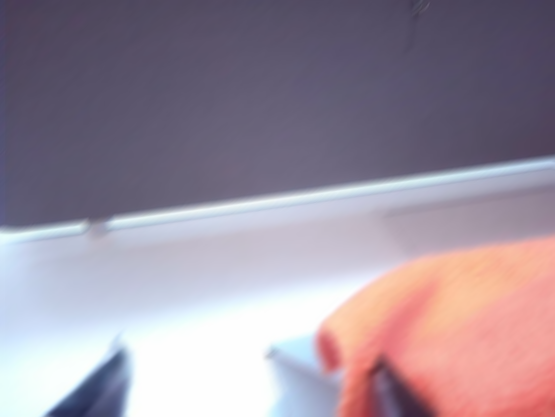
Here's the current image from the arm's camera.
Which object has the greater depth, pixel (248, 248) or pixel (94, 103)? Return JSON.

{"value": "pixel (248, 248)"}

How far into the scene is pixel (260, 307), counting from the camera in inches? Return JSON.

{"value_in": 14.2}

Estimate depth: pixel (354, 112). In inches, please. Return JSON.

{"value_in": 15.8}

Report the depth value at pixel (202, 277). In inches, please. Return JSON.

{"value_in": 15.2}

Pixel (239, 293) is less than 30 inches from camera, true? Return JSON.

{"value": true}

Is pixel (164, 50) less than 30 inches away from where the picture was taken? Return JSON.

{"value": true}

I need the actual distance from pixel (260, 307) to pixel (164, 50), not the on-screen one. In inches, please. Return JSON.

{"value_in": 9.2}

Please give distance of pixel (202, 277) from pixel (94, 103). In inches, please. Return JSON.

{"value_in": 7.2}

